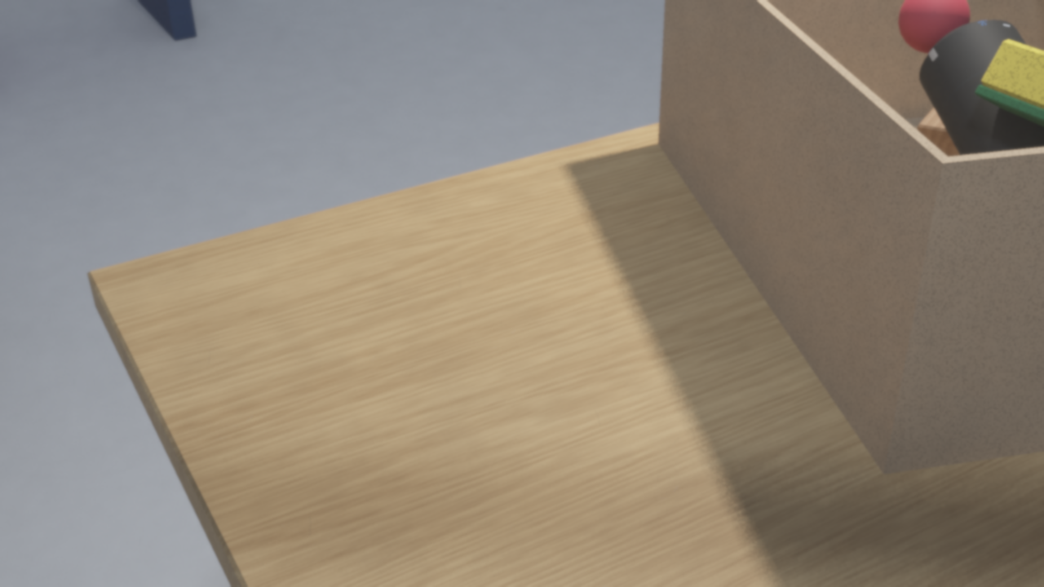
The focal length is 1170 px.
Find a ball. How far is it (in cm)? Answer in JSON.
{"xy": [931, 21], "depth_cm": 71.7}
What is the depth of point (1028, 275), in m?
0.53
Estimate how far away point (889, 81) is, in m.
0.92
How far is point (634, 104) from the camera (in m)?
2.63
